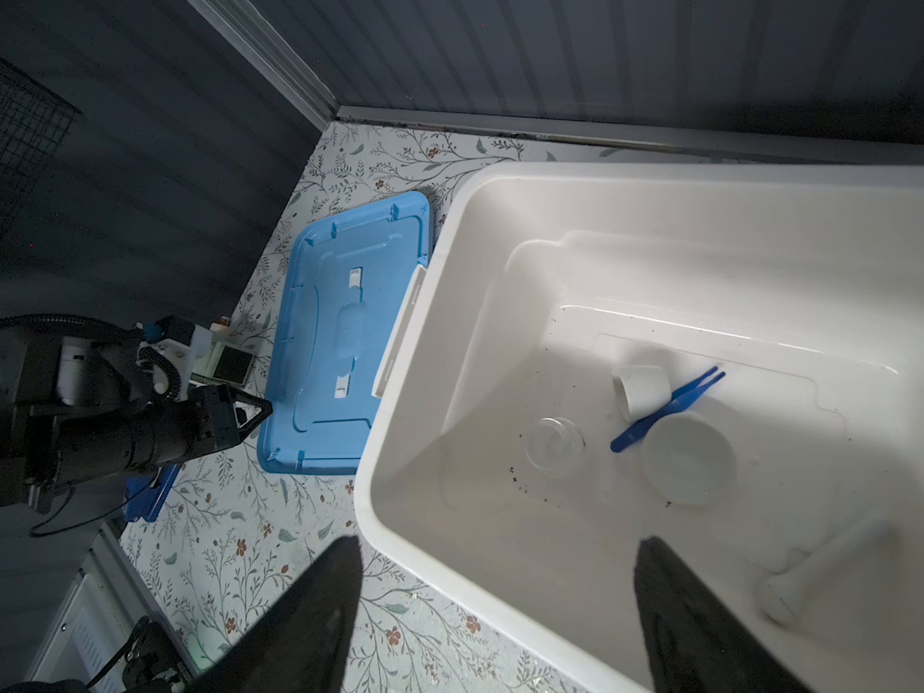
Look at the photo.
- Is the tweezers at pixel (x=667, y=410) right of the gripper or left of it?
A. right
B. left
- A
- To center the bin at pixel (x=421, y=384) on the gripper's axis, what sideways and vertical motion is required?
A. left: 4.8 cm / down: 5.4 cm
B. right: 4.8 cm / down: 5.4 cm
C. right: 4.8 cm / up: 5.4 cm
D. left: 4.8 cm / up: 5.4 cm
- A
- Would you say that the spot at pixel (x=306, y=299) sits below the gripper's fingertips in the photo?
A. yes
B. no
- B
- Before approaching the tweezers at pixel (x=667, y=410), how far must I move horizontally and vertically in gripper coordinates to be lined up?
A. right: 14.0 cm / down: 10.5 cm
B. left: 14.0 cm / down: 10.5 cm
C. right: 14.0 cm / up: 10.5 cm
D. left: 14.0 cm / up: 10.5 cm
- A
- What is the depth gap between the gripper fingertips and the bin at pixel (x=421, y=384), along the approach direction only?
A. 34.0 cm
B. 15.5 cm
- B
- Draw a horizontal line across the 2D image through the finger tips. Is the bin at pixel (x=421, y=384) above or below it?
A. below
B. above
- B
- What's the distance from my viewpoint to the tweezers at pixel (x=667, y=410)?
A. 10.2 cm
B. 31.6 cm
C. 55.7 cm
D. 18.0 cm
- B
